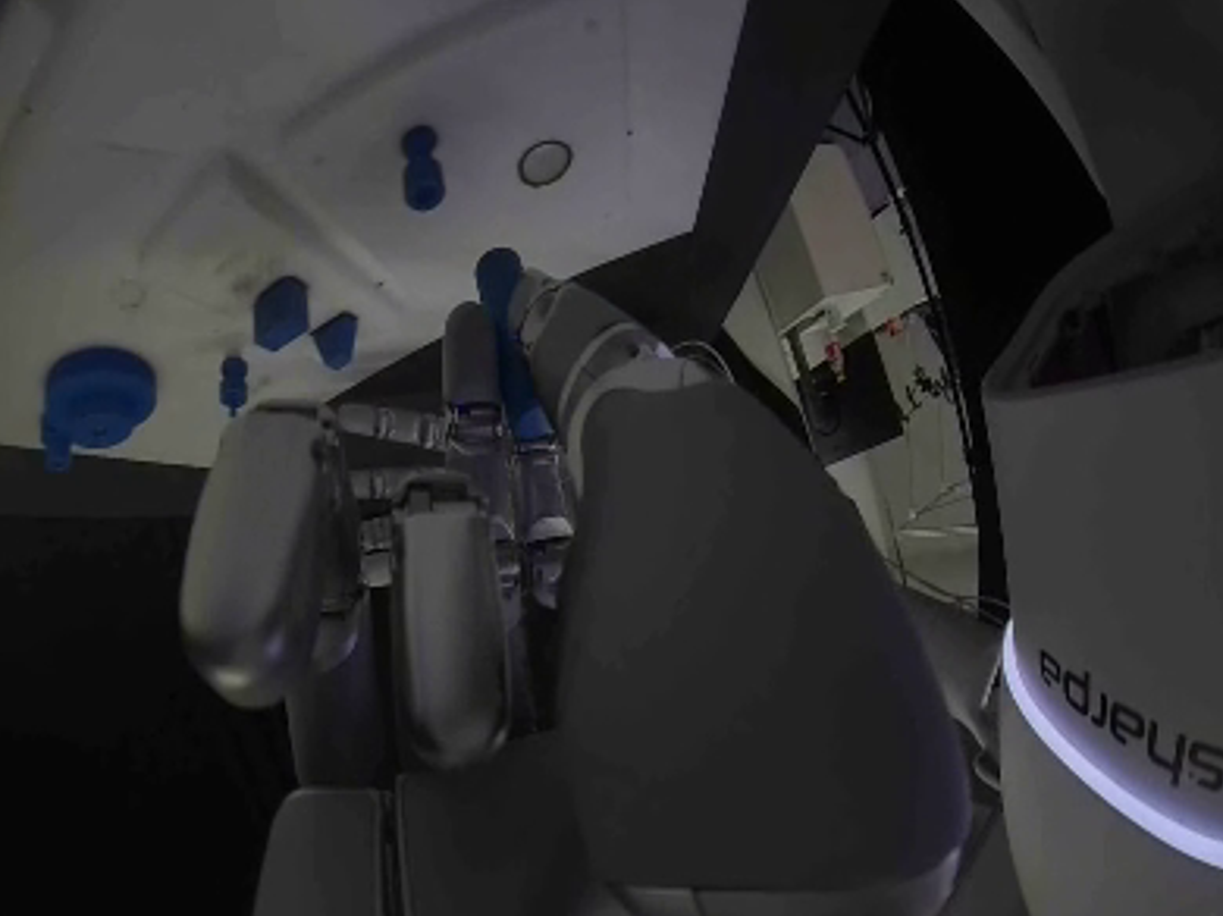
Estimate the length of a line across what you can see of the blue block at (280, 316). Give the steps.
Actual span: about 2.2 cm
Endpoints: (280, 280), (280, 346)
Apparent span = 346 - 280 = 66 px
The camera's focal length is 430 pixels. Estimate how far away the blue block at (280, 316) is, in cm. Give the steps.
Distance = focal length * actual span / apparent span = 430 * 2.2 / 66 = 14.3 cm
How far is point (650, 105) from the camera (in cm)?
14.7
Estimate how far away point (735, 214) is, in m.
0.259
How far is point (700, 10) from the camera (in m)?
0.112
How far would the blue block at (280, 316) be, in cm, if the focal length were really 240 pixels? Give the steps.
Distance = focal length * actual span / apparent span = 240 * 2.2 / 66 = 8.0 cm
